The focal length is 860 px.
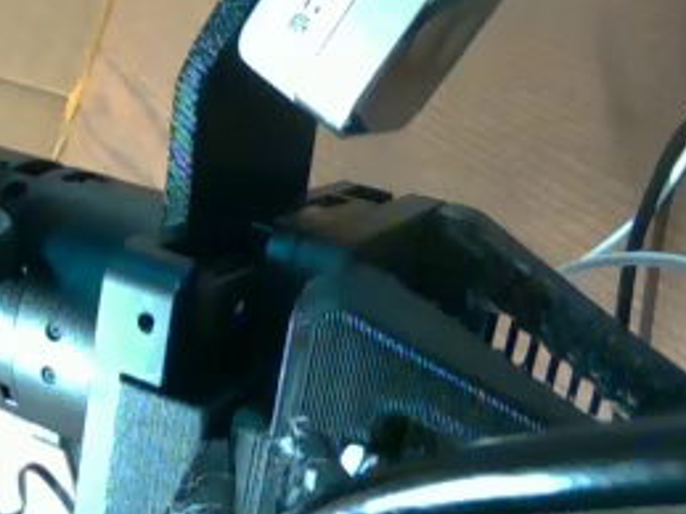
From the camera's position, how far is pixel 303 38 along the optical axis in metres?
0.13

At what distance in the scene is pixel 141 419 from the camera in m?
0.13

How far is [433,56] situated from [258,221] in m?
0.04

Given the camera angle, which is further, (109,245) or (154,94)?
(154,94)

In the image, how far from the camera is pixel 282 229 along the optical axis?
14.4cm

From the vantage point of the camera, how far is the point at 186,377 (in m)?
0.13

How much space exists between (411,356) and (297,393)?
1.6cm

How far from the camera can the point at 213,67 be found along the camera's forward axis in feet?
0.43

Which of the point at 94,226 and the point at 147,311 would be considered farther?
the point at 94,226

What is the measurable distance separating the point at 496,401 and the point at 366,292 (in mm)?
23

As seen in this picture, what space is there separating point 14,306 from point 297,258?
0.06 meters

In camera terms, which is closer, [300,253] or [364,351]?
[364,351]

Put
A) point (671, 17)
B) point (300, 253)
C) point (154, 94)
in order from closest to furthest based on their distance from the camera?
point (300, 253) → point (671, 17) → point (154, 94)

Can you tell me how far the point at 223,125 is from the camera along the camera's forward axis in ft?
0.45

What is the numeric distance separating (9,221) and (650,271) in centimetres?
19.8

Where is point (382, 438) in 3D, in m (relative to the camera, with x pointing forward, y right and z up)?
(0.116, 0.005, -0.024)

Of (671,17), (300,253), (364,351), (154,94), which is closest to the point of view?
(364,351)

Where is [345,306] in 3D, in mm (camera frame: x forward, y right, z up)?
(119, 0, -7)

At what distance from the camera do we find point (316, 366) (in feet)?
0.38

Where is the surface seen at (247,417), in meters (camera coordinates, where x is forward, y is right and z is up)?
(0.132, -0.015, -0.024)

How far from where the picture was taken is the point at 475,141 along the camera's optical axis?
35.4 centimetres

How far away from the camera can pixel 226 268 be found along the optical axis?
0.440 ft

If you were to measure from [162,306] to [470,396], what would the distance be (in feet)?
0.14
